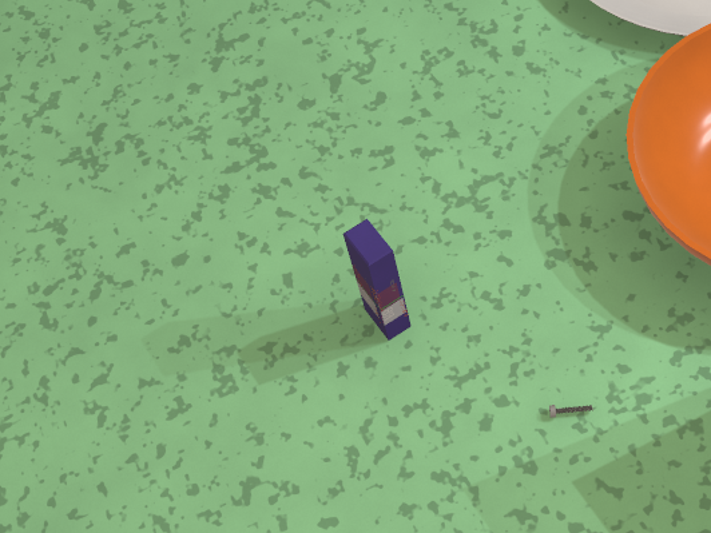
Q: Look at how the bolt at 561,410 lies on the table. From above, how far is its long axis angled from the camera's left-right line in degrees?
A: 2
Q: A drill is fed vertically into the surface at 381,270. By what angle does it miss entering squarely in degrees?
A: 90
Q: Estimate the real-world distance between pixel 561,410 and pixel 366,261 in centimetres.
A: 11
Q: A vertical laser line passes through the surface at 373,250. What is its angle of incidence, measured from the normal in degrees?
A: 1
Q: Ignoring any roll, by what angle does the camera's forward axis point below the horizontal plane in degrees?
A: 58
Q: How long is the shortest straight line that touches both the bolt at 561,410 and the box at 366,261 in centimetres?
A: 8
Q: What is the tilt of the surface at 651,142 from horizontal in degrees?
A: 53
